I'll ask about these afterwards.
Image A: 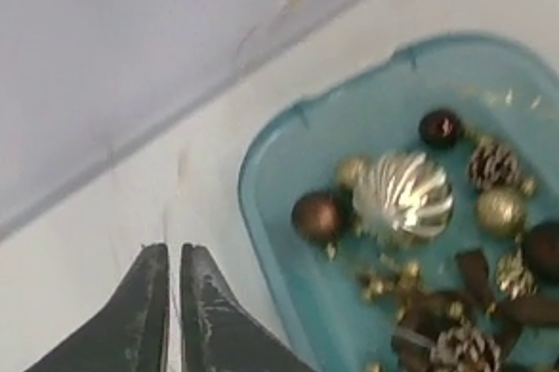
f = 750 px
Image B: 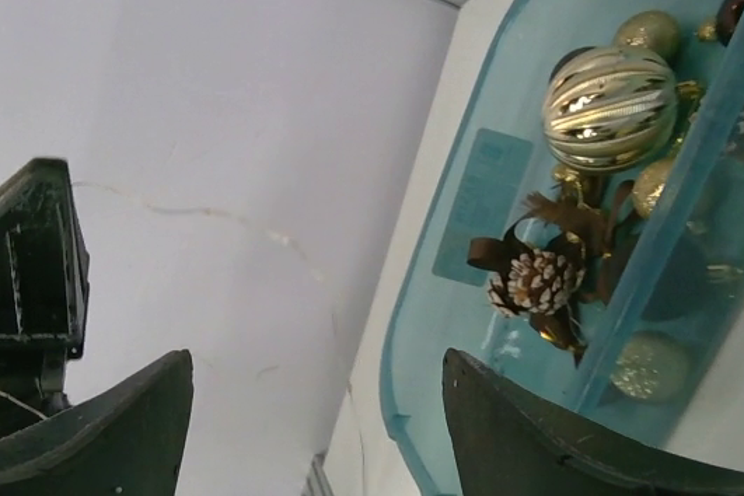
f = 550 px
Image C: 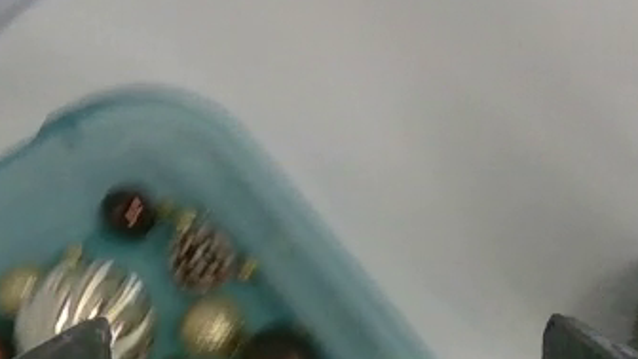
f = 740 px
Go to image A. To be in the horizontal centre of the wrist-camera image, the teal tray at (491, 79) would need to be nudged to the left.
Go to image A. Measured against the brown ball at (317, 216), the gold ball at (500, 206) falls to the right in the image.
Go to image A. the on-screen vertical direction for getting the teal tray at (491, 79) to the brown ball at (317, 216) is down
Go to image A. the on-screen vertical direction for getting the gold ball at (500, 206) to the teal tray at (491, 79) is up
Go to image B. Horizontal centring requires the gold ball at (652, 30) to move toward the left.
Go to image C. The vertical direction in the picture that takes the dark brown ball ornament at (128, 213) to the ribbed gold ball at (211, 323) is down.
